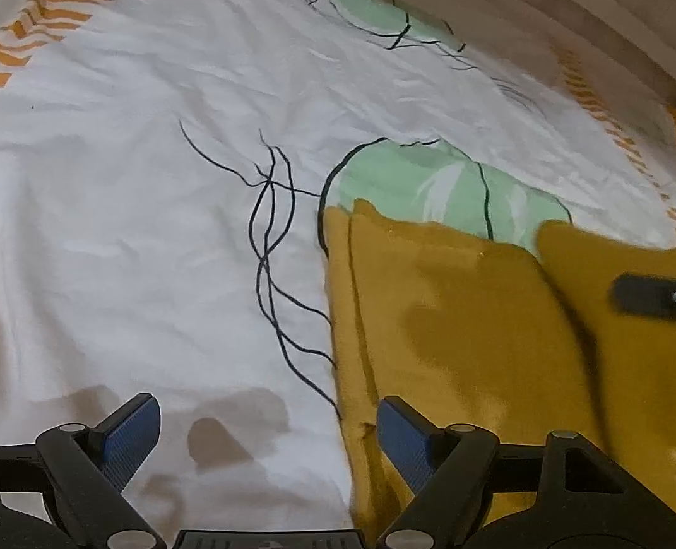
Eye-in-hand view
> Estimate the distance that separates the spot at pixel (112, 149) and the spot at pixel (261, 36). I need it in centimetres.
about 25.7 cm
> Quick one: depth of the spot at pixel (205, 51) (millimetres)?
about 381 mm
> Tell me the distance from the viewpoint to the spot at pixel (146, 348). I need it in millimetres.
about 183 mm
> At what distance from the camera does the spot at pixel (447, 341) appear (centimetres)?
about 24.6 cm
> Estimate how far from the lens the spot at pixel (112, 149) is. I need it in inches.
about 10.0 in
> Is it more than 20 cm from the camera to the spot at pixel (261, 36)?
yes
